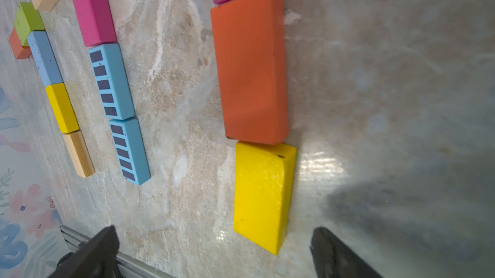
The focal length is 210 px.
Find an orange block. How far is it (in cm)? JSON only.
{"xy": [248, 19], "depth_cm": 8.7}
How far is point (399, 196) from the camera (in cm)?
8.6
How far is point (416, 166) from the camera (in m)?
0.080
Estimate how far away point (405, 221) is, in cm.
8.7
